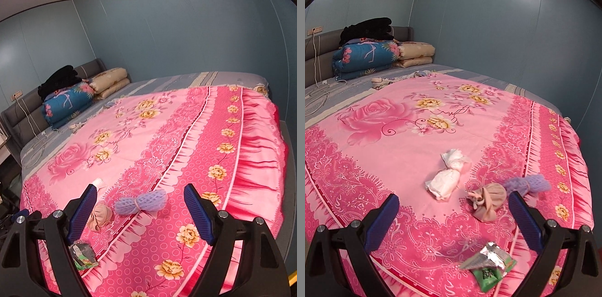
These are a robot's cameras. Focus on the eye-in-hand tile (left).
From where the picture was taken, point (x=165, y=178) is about 378 mm away.
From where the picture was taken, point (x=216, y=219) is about 73 mm away.
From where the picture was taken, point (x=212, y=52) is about 1060 mm away.
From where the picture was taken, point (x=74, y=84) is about 1359 mm away.
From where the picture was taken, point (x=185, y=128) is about 500 mm away.
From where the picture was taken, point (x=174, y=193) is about 329 mm away.
